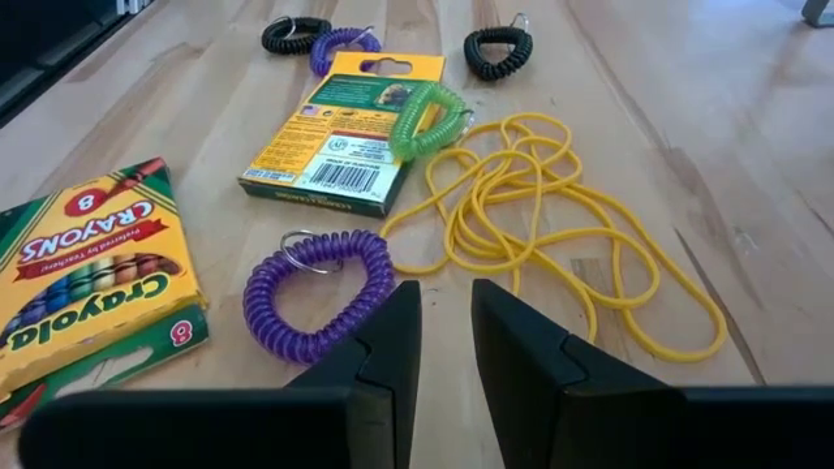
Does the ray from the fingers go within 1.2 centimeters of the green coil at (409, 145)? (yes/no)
No
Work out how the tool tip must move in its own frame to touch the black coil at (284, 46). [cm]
10.2 centimeters left, then 7.4 centimeters up, then 22.5 centimeters forward
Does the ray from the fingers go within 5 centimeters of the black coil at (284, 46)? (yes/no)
No
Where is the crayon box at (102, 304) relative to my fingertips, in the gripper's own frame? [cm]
12.2 centimeters left, then 2.1 centimeters down, then 3.5 centimeters forward
